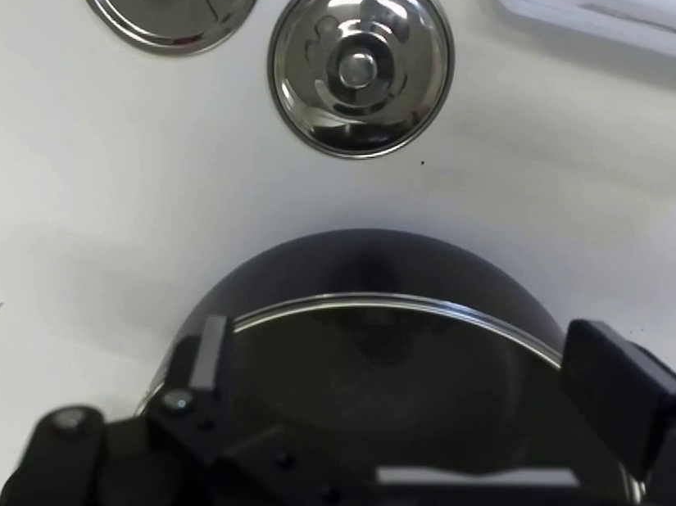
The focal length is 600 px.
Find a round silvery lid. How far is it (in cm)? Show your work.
Location: (360, 54)
Edges: (269, 66), (451, 66)
Span in pixels = 451 - 269 = 182 px
True span: about 9.3 cm
Distance = focal length * true span / span in pixels = 600 * 9.3 / 182 = 30.7 cm
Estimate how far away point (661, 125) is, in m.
0.30
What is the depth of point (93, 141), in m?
0.35
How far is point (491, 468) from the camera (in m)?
0.35
